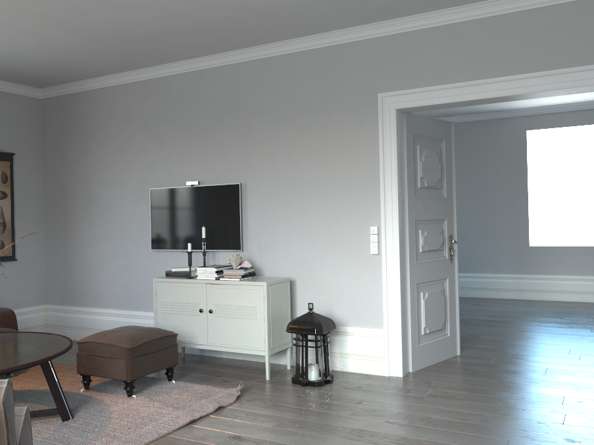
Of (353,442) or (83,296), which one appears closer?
(353,442)

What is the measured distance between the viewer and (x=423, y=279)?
4794 millimetres

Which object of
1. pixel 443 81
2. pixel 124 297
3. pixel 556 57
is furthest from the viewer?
pixel 124 297

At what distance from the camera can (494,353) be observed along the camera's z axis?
5210 mm

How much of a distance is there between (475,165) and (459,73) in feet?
15.6

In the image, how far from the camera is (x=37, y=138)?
20.9 feet

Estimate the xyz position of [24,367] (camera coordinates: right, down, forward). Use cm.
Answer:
(-147, 78, 311)

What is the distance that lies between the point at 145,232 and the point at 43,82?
6.46 feet

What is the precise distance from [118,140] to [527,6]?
12.9 feet

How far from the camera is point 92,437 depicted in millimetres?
3330

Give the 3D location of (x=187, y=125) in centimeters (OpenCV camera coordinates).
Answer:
(-103, -91, 548)

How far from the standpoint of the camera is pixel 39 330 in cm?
633

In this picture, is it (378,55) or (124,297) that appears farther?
(124,297)

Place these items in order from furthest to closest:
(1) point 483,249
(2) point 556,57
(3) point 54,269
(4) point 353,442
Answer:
(1) point 483,249 > (3) point 54,269 > (2) point 556,57 > (4) point 353,442

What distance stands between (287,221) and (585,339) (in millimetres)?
3190

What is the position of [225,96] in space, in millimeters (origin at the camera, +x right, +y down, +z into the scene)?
(-651, -1146, 5272)

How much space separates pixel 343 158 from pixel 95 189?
2829mm

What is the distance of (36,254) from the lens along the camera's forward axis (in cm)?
635

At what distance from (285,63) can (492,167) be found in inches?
189

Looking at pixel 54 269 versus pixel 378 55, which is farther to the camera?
pixel 54 269

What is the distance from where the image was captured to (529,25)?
406 centimetres

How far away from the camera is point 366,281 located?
4663 mm

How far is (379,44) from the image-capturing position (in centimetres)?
458
